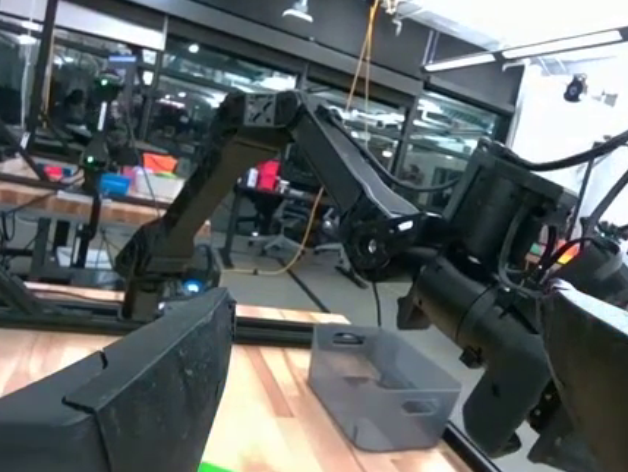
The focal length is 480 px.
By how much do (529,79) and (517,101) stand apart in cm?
27.9

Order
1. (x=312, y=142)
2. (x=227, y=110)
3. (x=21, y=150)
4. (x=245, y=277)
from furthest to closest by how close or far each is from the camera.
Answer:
(x=245, y=277) > (x=21, y=150) > (x=227, y=110) > (x=312, y=142)

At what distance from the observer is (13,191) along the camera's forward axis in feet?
5.099

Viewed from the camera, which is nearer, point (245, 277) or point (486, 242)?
point (486, 242)

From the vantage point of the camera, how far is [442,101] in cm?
538.2

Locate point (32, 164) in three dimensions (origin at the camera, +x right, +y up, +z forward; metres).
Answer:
(-0.960, 0.244, 1.700)

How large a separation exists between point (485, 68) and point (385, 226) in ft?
18.797

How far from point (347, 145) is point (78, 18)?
14.875 feet

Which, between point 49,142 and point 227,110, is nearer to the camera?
point 227,110

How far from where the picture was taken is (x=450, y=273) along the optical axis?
0.328m

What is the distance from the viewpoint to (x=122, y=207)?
164.4cm

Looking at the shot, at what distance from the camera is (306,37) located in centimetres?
467.2

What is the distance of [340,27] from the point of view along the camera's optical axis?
15.578ft

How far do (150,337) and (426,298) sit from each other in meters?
0.280

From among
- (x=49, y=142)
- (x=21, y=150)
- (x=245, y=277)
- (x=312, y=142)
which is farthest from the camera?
(x=245, y=277)

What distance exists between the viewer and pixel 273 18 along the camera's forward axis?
4528mm

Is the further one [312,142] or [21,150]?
[21,150]

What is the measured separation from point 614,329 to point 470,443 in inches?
21.67

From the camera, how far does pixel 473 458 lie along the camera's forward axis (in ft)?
1.777

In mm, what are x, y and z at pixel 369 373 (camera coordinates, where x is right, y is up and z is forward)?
(86, -210, 730)

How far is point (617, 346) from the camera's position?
0.076 m

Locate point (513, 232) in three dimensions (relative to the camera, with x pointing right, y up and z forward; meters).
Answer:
(0.131, 0.002, 0.304)

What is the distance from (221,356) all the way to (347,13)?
5.168 meters
